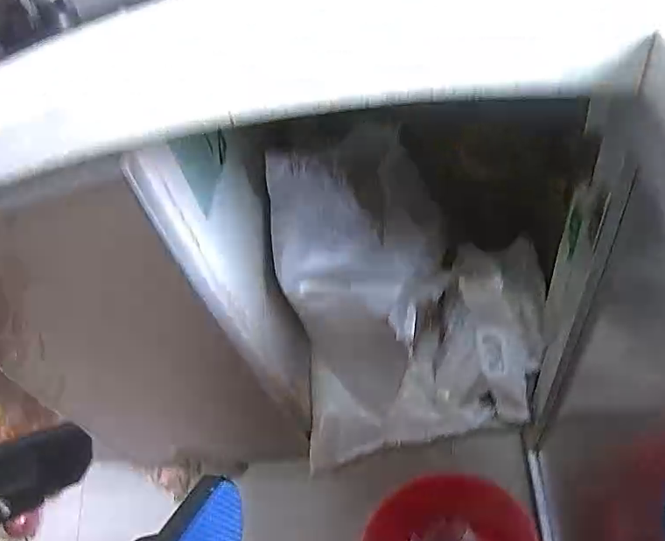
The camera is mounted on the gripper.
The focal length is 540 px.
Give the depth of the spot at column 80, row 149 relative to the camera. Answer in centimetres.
31.0 cm

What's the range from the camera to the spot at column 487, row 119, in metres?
0.534 m

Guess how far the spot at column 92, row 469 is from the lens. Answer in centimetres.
99.3 cm

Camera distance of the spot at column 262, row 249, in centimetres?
63.9 cm

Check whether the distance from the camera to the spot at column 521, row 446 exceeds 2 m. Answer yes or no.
no

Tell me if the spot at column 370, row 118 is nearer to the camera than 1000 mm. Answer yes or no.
yes

